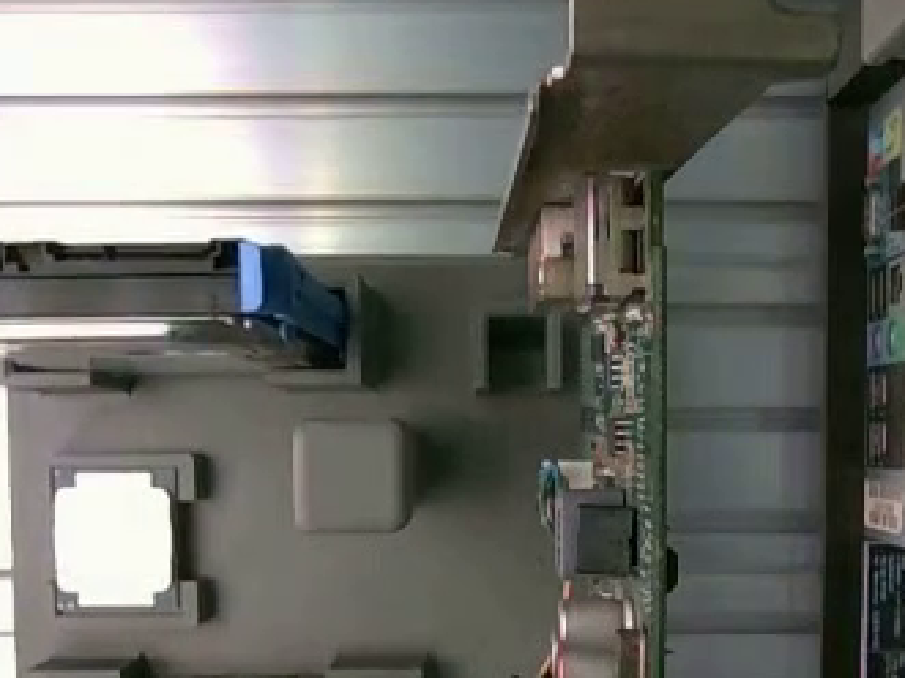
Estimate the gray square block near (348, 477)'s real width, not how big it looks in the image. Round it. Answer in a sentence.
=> Side to side, the width of the gray square block near (348, 477) is about 3 centimetres.
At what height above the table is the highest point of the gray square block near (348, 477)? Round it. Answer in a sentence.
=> The top of the gray square block near (348, 477) is 15 centimetres above the table.
